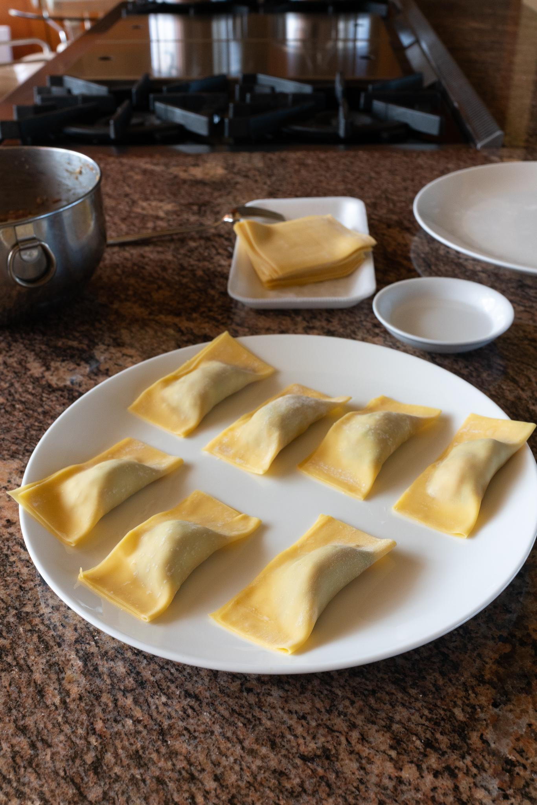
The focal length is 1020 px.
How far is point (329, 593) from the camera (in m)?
0.526
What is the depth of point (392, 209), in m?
0.892
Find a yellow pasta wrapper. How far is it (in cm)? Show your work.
Pixel: (299, 585)
Opposite edges: (237, 633), (367, 533)
Apparent size = √((367 - 237)² + (633 - 533)²) = 164 px
Real size ≈ 8.5 cm
Depth = focal length · real size / apparent size = 1020 · 8.5 / 164 = 52.9 cm
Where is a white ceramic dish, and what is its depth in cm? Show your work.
Pixel: (315, 291)
Opposite edges: (234, 298), (368, 229)
Apparent size = √((368 - 234)² + (298 - 229)²) = 151 px
Real size ≈ 11.1 cm
Depth = focal length · real size / apparent size = 1020 · 11.1 / 151 = 75.0 cm
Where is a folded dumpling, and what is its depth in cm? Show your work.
Pixel: (165, 554)
Opposite edges: (102, 596), (234, 509)
Apparent size = √((234 - 102)² + (596 - 509)²) = 158 px
Real size ≈ 8.4 cm
Depth = focal length · real size / apparent size = 1020 · 8.4 / 158 = 54.2 cm
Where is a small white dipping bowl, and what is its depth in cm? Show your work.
Pixel: (444, 314)
Opposite edges: (373, 307), (513, 319)
Apparent size = √((513 - 373)² + (319 - 307)²) = 141 px
Real size ≈ 9.9 cm
Depth = focal length · real size / apparent size = 1020 · 9.9 / 141 = 71.6 cm
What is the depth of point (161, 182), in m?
0.959
